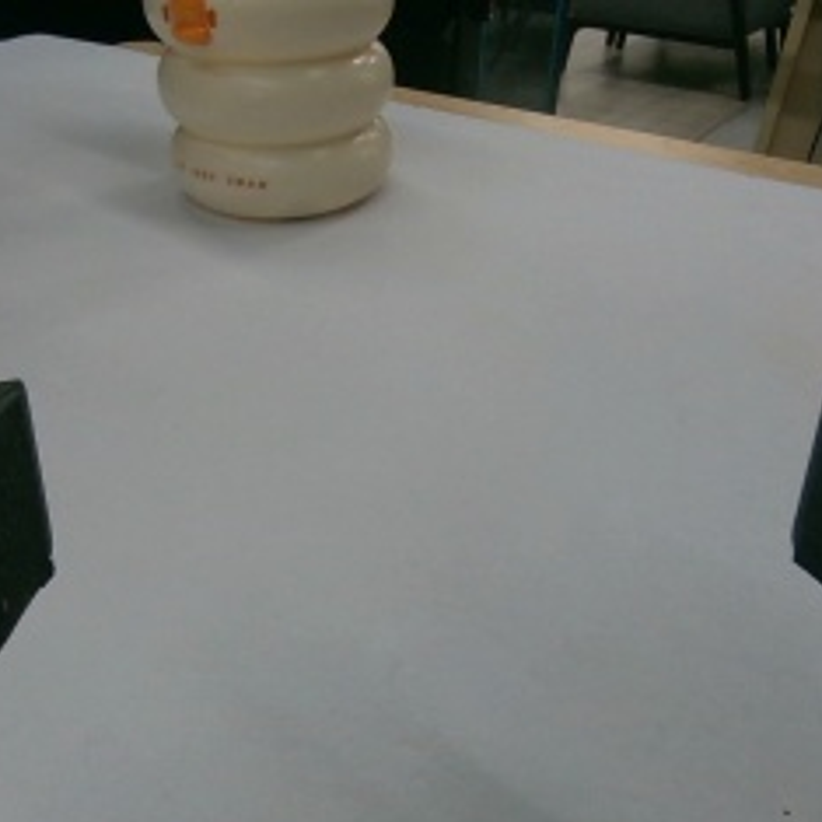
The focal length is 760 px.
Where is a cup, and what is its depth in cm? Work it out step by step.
Pixel: (281, 106)
Endpoints: (166, 110), (383, 110)
Size in pixels = 383 - 166 = 217 px
Physical size ≈ 9.1 cm
Distance = focal length · physical size / size in pixels = 760 · 9.1 / 217 = 31.9 cm
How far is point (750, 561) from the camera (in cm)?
17.8
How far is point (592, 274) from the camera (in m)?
0.296
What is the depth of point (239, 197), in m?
0.323
